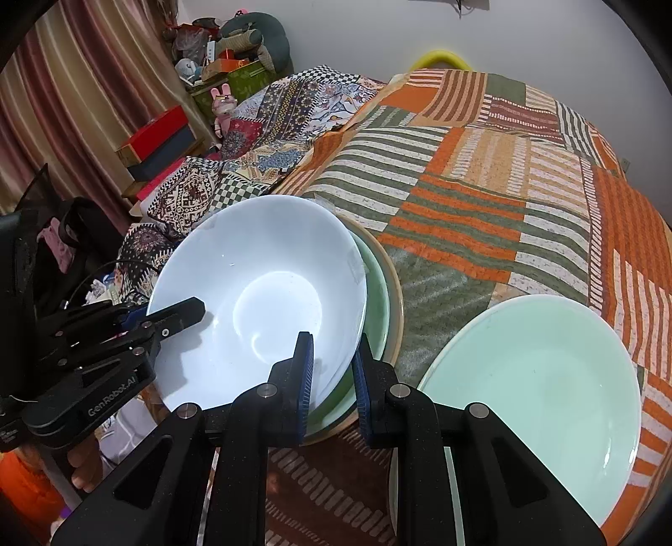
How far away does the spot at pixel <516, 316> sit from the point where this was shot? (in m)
~0.125 m
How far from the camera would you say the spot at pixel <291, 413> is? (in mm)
~73 mm
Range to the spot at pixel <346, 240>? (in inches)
~5.3 in
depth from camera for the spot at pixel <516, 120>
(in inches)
~14.8 in
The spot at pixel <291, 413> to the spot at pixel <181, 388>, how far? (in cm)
~10.7 cm
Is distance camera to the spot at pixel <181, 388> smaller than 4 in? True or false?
false
